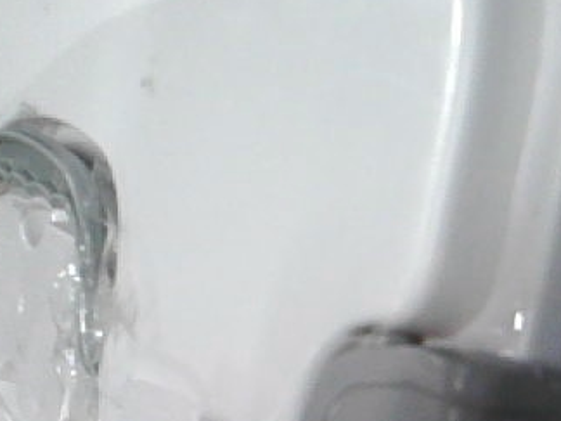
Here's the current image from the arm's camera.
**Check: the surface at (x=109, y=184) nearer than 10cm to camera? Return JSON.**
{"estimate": false}

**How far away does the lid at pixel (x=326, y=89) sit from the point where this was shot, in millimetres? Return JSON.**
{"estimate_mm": 116}

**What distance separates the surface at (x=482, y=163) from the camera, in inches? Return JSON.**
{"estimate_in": 3.7}

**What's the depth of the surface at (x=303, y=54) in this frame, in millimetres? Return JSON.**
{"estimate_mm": 121}

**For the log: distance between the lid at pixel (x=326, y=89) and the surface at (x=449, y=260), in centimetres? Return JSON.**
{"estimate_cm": 3.3}

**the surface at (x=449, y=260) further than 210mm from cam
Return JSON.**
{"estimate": false}

